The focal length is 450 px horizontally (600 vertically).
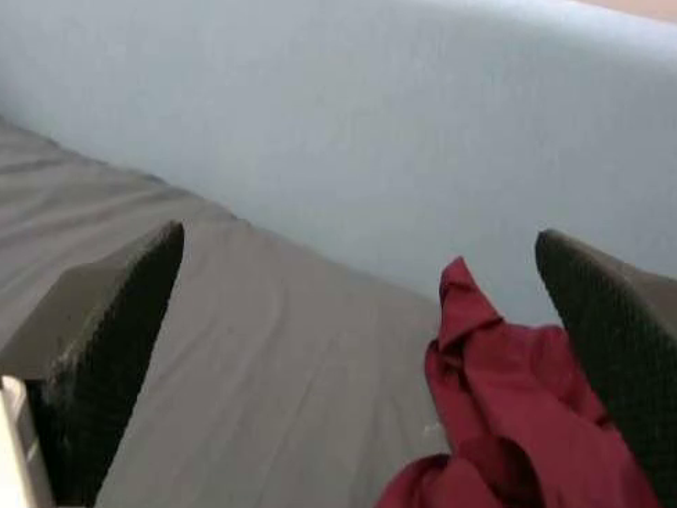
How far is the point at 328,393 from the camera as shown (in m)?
0.46

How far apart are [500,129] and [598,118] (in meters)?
0.13

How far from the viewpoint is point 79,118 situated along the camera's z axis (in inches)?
32.32

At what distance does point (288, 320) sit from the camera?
0.54 metres

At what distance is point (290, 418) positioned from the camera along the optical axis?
430 millimetres

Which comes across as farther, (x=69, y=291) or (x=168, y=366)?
(x=168, y=366)

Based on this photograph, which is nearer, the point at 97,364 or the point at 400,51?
the point at 97,364

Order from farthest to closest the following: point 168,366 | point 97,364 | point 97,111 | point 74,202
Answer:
point 97,111, point 74,202, point 168,366, point 97,364

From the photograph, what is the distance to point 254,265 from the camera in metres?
0.62

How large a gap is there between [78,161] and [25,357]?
2.603ft

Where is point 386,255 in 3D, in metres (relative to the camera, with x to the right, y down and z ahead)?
(0.078, 0.002, 0.740)

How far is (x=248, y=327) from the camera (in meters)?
0.51

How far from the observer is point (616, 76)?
61.0 centimetres

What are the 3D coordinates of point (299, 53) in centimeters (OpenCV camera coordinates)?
(-6.2, -23.7, 69.6)

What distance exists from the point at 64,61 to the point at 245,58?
367 millimetres

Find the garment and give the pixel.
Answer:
[512,450]

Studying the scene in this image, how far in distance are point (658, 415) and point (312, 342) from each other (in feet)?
1.45

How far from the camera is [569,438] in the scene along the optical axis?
0.40 metres
